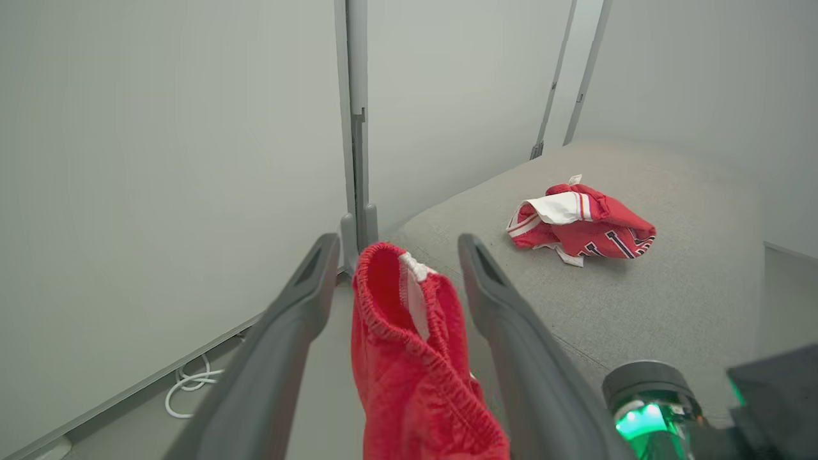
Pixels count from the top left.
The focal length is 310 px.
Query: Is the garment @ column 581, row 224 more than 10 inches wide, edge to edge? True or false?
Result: false
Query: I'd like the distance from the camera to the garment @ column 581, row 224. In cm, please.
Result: 44.5 centimetres
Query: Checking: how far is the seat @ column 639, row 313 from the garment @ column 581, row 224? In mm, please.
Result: 134 millimetres
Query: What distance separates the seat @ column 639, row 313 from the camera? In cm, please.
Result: 38.9 centimetres
